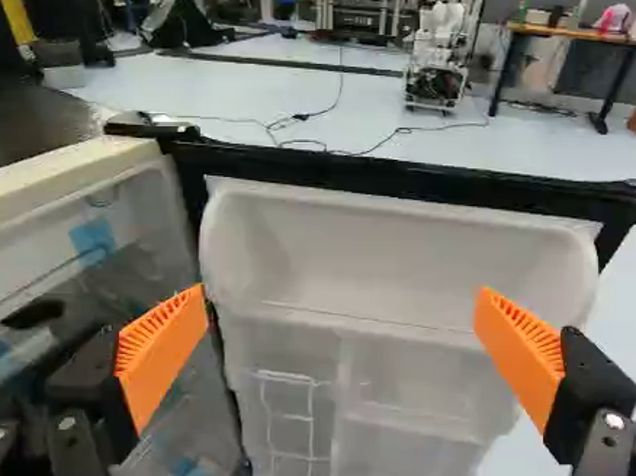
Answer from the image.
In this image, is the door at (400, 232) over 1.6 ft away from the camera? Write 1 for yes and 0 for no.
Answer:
0
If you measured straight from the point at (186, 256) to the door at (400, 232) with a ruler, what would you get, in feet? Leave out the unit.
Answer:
0.8
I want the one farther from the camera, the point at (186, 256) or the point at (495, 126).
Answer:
point at (495, 126)
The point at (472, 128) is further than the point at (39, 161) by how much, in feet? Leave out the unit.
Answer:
8.1
